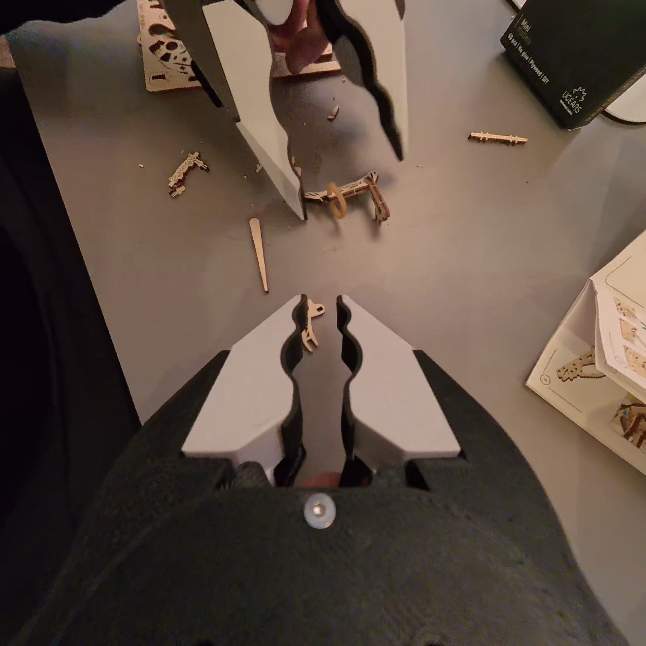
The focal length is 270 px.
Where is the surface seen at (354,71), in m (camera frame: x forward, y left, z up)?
(0.175, -0.021, 0.162)

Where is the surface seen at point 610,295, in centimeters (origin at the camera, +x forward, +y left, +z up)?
(17.0, -18.0, 1.7)

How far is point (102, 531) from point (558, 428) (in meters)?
0.21

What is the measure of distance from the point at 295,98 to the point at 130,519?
0.870ft

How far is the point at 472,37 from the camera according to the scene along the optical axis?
223mm

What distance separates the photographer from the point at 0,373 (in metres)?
0.15

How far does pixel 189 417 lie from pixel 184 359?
0.11 m

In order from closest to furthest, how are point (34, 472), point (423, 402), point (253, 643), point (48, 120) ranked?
point (253, 643), point (423, 402), point (34, 472), point (48, 120)

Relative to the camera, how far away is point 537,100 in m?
0.21

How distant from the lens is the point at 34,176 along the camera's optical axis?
7.71 inches

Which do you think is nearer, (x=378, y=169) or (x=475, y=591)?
(x=475, y=591)

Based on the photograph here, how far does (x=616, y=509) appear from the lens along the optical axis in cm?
15.4

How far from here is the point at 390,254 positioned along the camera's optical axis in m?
0.18

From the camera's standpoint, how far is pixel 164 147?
201 millimetres

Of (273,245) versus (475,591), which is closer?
(475,591)

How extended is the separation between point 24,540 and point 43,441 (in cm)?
5.6

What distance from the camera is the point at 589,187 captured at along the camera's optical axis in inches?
7.70

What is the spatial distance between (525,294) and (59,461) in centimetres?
30.9

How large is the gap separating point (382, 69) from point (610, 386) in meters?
0.23

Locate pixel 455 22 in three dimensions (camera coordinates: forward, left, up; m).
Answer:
(0.226, -0.110, 0.251)

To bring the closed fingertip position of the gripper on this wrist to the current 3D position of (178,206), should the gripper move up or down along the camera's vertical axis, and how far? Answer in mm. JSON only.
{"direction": "up", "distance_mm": 67}

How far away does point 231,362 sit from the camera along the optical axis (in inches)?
3.49

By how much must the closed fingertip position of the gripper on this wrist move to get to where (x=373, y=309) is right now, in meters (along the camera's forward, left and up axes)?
(0.025, -0.033, -0.006)

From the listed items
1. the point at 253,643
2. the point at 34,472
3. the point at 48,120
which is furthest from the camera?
the point at 48,120

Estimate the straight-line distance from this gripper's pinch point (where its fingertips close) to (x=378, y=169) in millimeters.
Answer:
115

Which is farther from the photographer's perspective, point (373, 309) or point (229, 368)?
point (373, 309)

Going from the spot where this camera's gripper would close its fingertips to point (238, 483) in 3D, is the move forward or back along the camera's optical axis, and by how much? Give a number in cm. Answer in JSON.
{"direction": "back", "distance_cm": 9.5}
